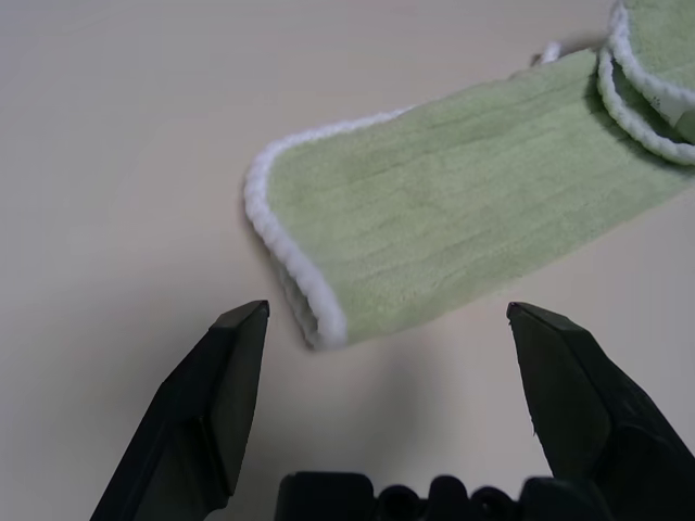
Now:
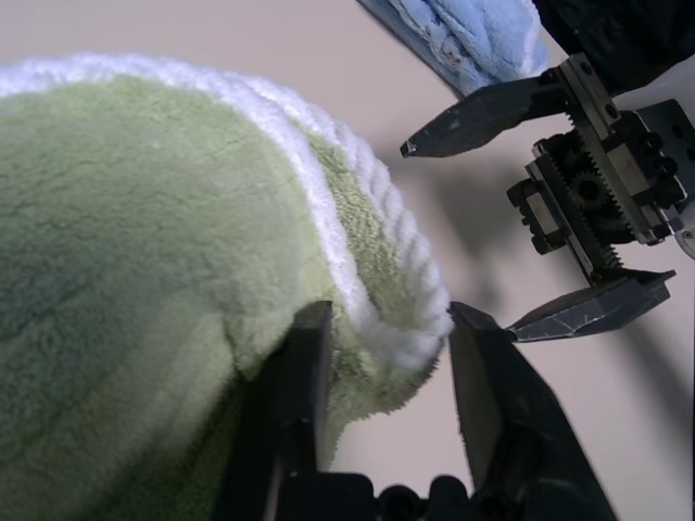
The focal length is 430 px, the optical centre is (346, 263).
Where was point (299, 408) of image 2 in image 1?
on the gripper
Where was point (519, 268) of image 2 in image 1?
out of view
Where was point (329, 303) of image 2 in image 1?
out of view
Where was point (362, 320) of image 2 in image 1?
out of view
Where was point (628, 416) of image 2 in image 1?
out of view
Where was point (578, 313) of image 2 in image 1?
out of view
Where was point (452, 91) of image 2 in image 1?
out of view
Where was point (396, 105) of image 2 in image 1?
out of view
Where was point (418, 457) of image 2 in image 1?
out of view
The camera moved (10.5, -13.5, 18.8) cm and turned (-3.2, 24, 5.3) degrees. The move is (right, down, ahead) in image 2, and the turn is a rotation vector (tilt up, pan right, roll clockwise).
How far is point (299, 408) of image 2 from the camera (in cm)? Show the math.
Same point in image 1: it moves with the camera, so can't triangulate
Estimated depth ≈ 7.5 cm
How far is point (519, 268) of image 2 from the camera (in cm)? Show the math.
Same point in image 1: out of view, so can't triangulate
Estimated depth ≈ 25.7 cm
